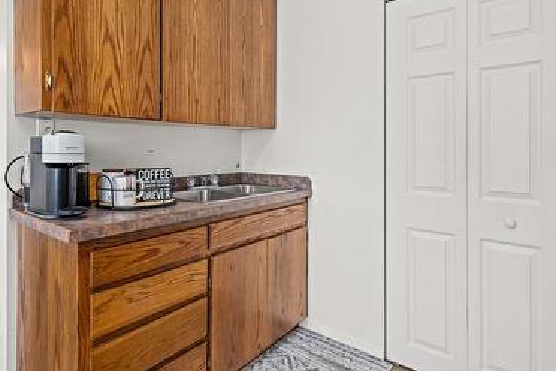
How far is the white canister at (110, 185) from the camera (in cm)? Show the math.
Endpoints: (110, 169), (110, 205)
Physical span ≈ 16.4 cm
Span in the image = 205 - 169 = 36 px
Focal length ≈ 370 px
Distance from the camera = focal length · physical span / span in the image = 370 · 16.4 / 36 = 168.6 cm
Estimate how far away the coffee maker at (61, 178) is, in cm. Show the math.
Endpoints: (58, 130), (57, 217)
Physical span ≈ 34.6 cm
Span in the image = √((58 - 57)² + (217 - 130)²) = 87 px
Distance from the camera = focal length · physical span / span in the image = 370 · 34.6 / 87 = 147.1 cm
